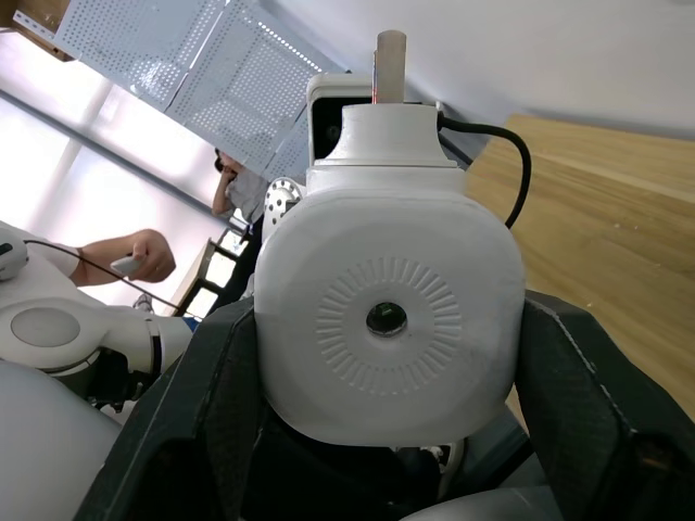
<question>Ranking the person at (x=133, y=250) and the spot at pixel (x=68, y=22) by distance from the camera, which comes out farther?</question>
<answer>spot at pixel (x=68, y=22)</answer>
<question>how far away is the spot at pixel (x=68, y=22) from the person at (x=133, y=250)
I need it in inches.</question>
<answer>35.6</answer>
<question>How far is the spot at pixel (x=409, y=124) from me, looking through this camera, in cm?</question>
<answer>9.1</answer>
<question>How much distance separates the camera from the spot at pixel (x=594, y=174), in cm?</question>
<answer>51.8</answer>
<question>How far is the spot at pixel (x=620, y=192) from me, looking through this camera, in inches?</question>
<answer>18.6</answer>
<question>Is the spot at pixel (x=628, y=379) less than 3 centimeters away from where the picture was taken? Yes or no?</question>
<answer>no</answer>
